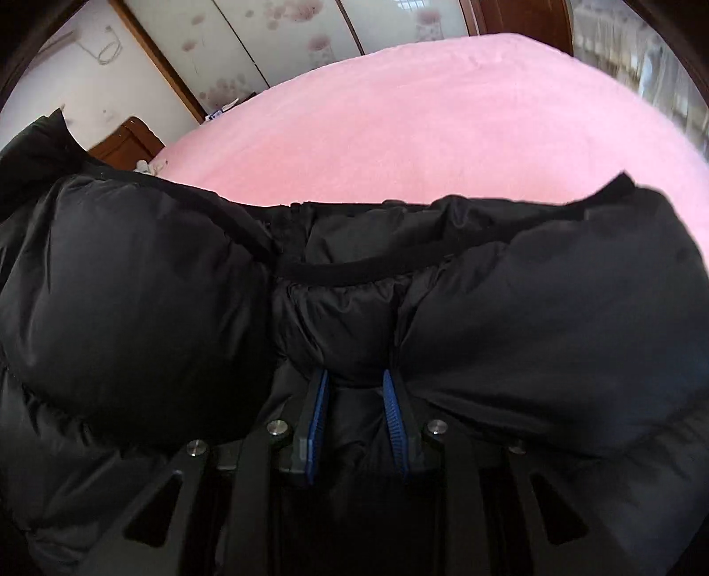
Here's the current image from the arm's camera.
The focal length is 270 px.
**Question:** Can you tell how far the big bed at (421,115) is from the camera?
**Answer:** 29.3 centimetres

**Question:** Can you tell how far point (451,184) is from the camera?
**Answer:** 20.7 centimetres

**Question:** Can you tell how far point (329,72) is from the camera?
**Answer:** 69.5 centimetres

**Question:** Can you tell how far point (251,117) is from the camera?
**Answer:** 68.1 centimetres

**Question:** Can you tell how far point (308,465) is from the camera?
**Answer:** 6.6 centimetres

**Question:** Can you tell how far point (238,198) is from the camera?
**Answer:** 35.2 centimetres

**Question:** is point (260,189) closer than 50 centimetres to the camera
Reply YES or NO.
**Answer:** YES

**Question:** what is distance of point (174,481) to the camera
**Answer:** 5.2 centimetres

